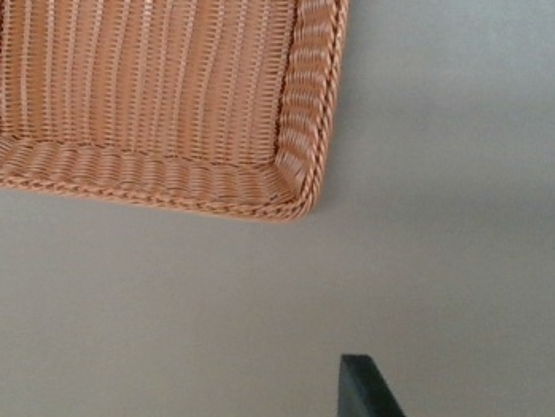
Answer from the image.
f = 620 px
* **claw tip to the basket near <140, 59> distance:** 44.9 cm
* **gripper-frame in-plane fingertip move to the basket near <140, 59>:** 4.4 cm left; 11.5 cm up
